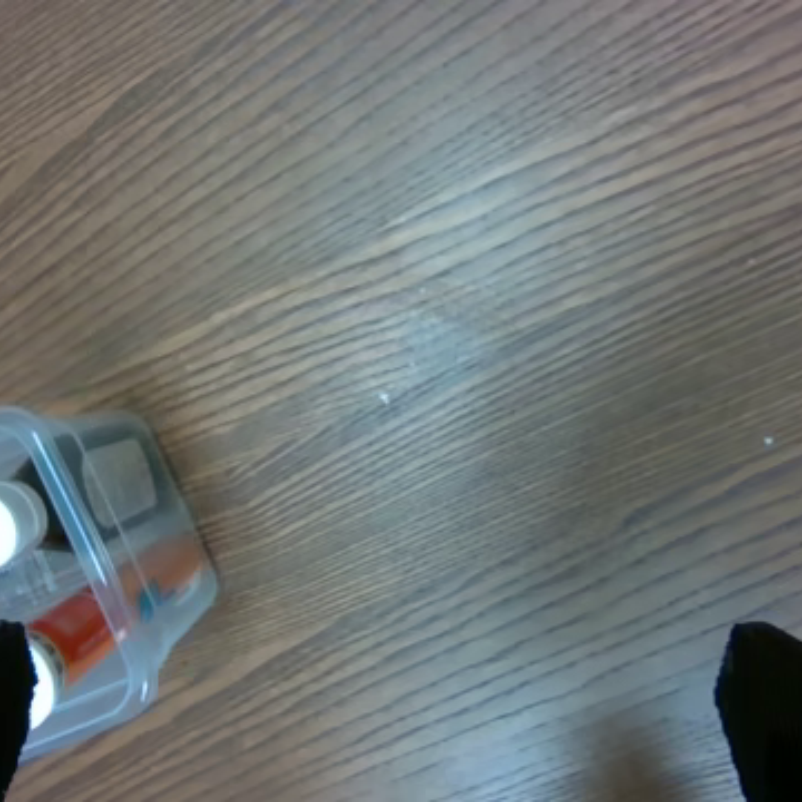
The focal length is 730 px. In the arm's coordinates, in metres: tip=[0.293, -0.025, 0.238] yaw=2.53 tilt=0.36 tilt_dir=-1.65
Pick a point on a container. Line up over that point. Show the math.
Container: pixel (112, 500)
Where the gripper would land: (470, 412)
Error right in the image ≈ -0.149 m
Error up in the image ≈ -0.035 m
Image right, in the arm's axes = (cos(yaw), sin(yaw)) = (cos(2.53), sin(2.53)) = (-0.819, 0.574)
Image up, in the arm's axes = (-sin(yaw), cos(yaw)) = (-0.574, -0.819)
Move = error right · image right + error up · image up = -0.149 · (-0.819, 0.574) + (-0.035) · (-0.574, -0.819) = (0.142, -0.057) m
New position = tip + move = (0.293, -0.025) + (0.142, -0.057) = (0.435, -0.082) m
Length of the move = √(0.142² + (-0.057)²) = 0.153 m
Lined up before moving (within 0.02 m)? 0.153 ≥ 0.02, so no
